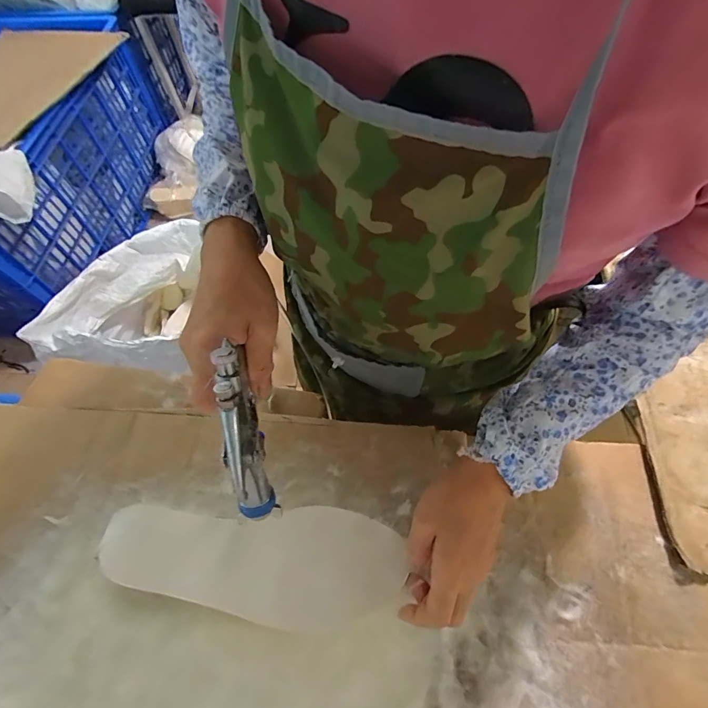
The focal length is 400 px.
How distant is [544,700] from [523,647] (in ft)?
0.13

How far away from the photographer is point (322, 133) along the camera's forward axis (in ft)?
0.62

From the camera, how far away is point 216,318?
271 millimetres

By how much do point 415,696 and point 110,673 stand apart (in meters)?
0.25

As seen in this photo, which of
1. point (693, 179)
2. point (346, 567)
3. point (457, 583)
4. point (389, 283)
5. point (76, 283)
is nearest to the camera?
point (693, 179)

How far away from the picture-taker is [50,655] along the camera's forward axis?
32.4 cm

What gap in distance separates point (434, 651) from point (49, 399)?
19.11 inches

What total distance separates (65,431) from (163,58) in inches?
70.53

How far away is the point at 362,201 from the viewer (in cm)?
19.9

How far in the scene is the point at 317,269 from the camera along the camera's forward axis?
26.8 centimetres

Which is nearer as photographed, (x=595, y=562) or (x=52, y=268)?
(x=595, y=562)

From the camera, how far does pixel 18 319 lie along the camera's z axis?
1266mm

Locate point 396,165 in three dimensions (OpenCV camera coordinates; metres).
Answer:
(0.020, -0.087, 0.184)

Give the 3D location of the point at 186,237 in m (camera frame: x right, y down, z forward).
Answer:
(-0.464, -0.323, 1.111)

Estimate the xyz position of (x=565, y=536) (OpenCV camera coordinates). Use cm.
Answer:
(21.3, 18.4, 39.1)

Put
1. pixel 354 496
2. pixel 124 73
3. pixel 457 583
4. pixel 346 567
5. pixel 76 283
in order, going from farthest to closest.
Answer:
pixel 124 73 > pixel 76 283 > pixel 354 496 > pixel 346 567 > pixel 457 583

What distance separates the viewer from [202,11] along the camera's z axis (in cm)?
27.9

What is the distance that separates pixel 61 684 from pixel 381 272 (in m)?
0.41

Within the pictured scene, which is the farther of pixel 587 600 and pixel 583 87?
pixel 587 600

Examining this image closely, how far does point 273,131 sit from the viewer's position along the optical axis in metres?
0.22

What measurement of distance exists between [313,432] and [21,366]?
140.0cm

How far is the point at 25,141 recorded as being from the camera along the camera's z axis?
1044 millimetres

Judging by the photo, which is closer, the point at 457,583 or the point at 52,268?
the point at 457,583
